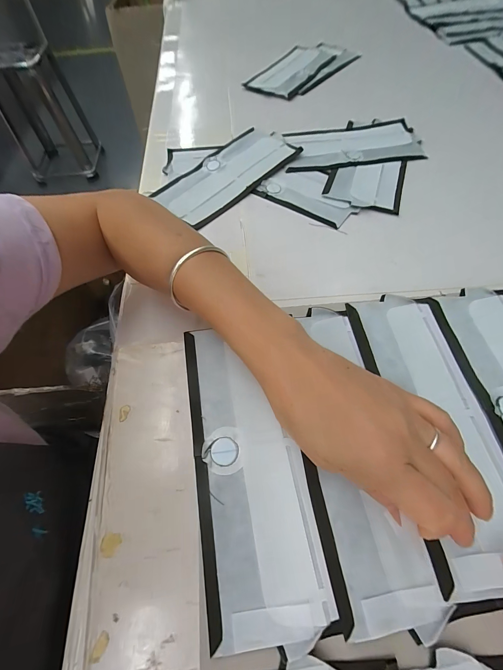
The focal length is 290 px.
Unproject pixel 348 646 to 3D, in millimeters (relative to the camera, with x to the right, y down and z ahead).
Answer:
(60, 192, 171)

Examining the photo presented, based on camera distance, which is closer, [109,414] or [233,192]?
[109,414]

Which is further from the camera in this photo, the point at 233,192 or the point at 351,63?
the point at 351,63

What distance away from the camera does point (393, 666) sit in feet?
0.543

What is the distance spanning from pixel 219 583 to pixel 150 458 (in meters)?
0.098

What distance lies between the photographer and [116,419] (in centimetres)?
23.8

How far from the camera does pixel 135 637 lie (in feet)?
0.559

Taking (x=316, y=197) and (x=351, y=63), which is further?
(x=351, y=63)

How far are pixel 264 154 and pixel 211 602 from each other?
53.9 cm

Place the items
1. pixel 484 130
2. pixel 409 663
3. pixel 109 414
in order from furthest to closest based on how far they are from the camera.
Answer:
pixel 484 130, pixel 109 414, pixel 409 663

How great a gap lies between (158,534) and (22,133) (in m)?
2.099

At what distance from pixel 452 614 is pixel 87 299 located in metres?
0.788

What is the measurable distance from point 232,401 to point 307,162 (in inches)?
15.67

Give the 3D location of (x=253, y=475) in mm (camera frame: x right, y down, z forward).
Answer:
(1, 110, 220)

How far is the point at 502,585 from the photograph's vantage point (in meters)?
0.182

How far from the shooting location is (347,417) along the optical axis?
6.57 inches

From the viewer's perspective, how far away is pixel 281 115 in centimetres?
62.3

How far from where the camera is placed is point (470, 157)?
0.644 meters

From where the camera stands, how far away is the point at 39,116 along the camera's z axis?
145.9cm

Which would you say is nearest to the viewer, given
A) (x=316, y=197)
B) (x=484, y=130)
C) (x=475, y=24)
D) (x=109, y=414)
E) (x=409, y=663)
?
(x=409, y=663)

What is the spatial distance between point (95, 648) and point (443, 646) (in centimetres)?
21.3

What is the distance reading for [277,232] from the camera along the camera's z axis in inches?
16.35

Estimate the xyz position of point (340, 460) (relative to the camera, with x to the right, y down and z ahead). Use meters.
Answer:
(0.051, 0.073, 0.166)
